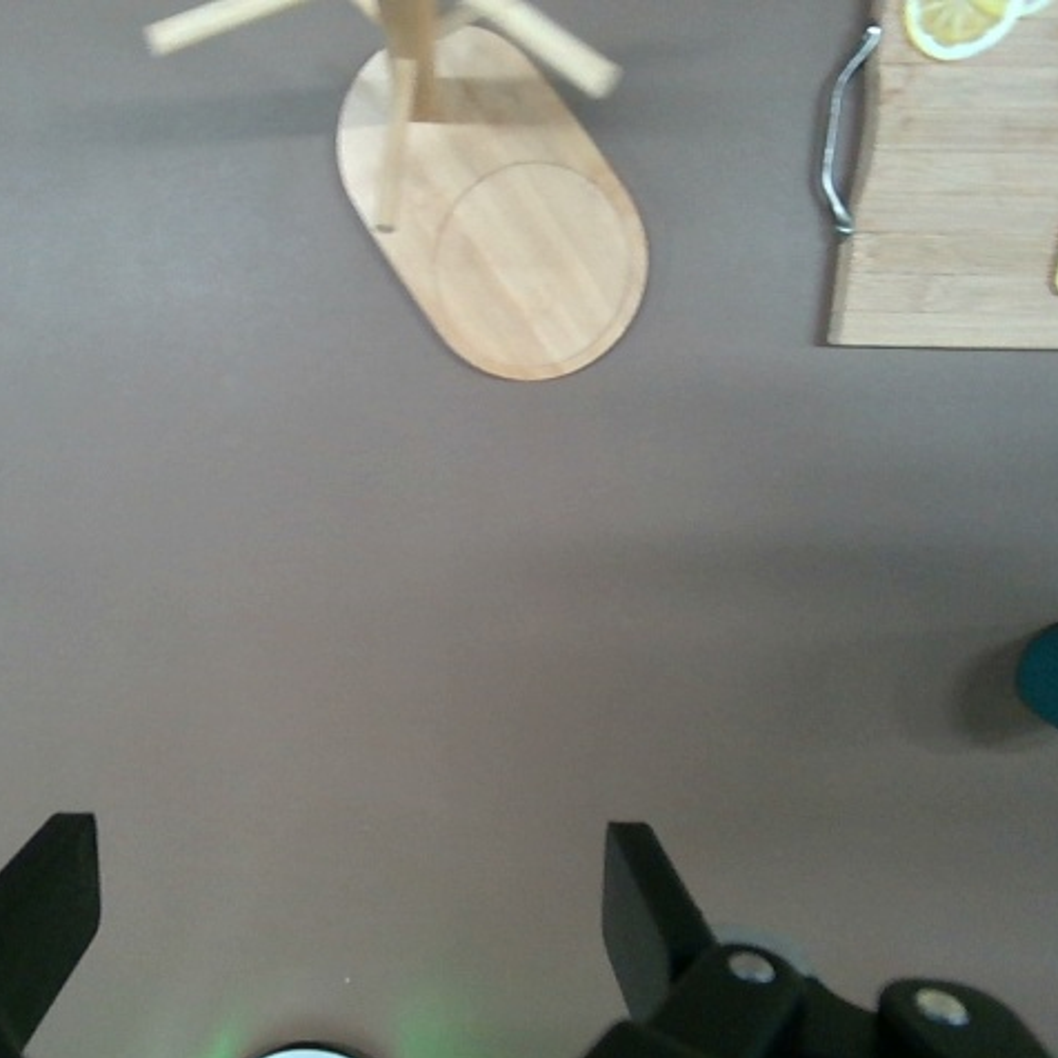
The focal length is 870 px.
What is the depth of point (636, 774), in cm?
61.7
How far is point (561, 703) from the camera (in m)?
0.606
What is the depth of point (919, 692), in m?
0.594
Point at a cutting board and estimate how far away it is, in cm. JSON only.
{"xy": [974, 145], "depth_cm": 49.0}
